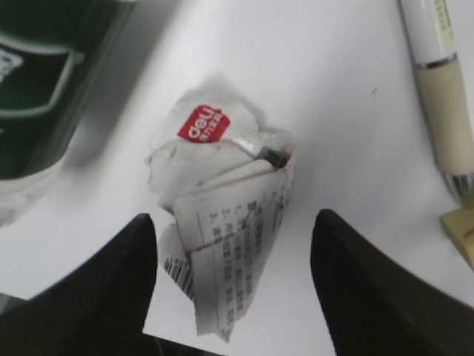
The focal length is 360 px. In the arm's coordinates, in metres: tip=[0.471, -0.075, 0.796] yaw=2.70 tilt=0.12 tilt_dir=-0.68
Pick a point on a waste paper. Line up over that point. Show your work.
Waste paper: at (222, 215)
Where the gripper would land: (235, 240)
Offset right in the image ≈ -0.003 m
Offset up in the image ≈ 0.014 m
Image right, in the arm's axes = (cos(yaw), sin(yaw)) = (cos(2.70), sin(2.70)) = (-0.904, 0.427)
Image up, in the arm's axes = (-sin(yaw), cos(yaw)) = (-0.427, -0.904)
Move = offset right × image right + offset up × image up = -0.003 × (-0.904, 0.427) + 0.014 × (-0.427, -0.904) = (-0.003, -0.014) m
Goal = tip + move = (0.471, -0.075) + (-0.003, -0.014) = (0.468, -0.089) m
Length of the move = √((-0.003)² + (-0.014)²) = 0.014 m
Lined up to begin with (within 0.02 m)? 0.014 < 0.02, so yes
